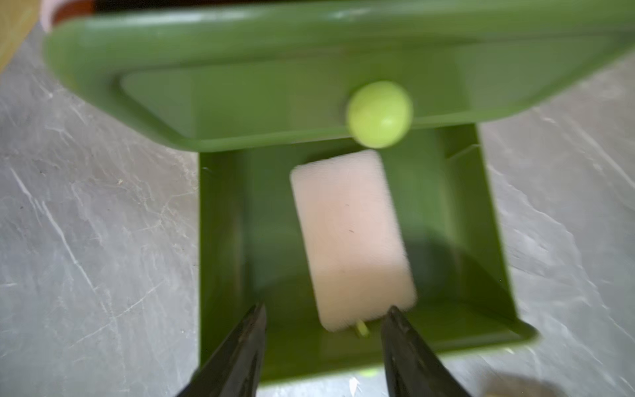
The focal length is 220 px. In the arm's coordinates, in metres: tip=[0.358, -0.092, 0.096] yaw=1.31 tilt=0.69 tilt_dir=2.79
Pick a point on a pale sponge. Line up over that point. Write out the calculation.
Pale sponge: pixel (351, 237)
Spot straight below the gripper: (312, 289)
Error right in the picture ≈ 0.028 m
Error up in the picture ≈ 0.033 m
Picture right, in the arm's axes = (cos(yaw), sin(yaw)) = (cos(1.31), sin(1.31)) = (0.258, 0.966)
Picture up, in the arm's axes = (-sin(yaw), cos(yaw)) = (-0.966, 0.258)
Move = error right × picture right + error up × picture up = 0.028 × (0.258, 0.966) + 0.033 × (-0.966, 0.258) = (-0.025, 0.036) m
New position = tip + move = (0.358, -0.092) + (-0.025, 0.036) = (0.333, -0.056) m
Length of the move = √((-0.025)² + 0.036²) = 0.044 m
Lined up already (within 0.02 m)? 0.044 ≥ 0.02, so no
